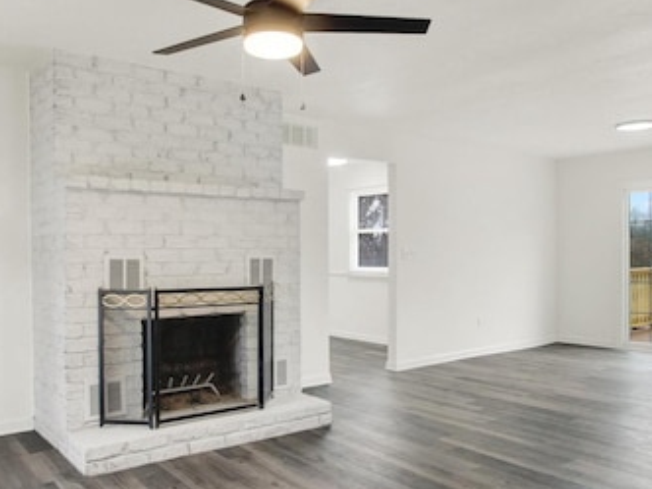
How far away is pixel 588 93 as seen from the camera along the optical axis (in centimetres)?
503

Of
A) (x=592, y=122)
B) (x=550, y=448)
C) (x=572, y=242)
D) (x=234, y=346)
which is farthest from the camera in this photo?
(x=572, y=242)

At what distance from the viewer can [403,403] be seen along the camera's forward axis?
5.17 m

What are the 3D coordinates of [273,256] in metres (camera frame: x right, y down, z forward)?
(-0.41, 0.10, 4.83)

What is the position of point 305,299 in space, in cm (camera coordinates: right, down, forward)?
(-20, 53, 582)

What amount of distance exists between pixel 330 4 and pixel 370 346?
5675mm

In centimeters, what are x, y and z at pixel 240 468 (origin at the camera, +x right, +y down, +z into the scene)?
(-52, 137, 366)

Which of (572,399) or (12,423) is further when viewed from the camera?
(572,399)

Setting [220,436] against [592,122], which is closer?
[220,436]

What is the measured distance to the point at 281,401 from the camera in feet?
15.1

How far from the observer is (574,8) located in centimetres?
333

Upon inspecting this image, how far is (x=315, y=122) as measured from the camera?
19.5 feet

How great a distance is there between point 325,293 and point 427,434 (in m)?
1.98

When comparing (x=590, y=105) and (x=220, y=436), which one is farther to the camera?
(x=590, y=105)

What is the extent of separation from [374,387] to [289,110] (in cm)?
274

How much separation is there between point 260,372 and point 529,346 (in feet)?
16.2

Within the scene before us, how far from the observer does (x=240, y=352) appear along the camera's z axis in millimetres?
4650

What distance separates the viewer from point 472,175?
24.5 feet

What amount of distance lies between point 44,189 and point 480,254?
5123 millimetres

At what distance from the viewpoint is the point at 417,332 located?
6.78 metres

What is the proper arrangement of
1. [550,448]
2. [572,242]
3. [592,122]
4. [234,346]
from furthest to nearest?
1. [572,242]
2. [592,122]
3. [234,346]
4. [550,448]

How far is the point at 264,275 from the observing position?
15.6 ft

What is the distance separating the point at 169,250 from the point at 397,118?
285 centimetres
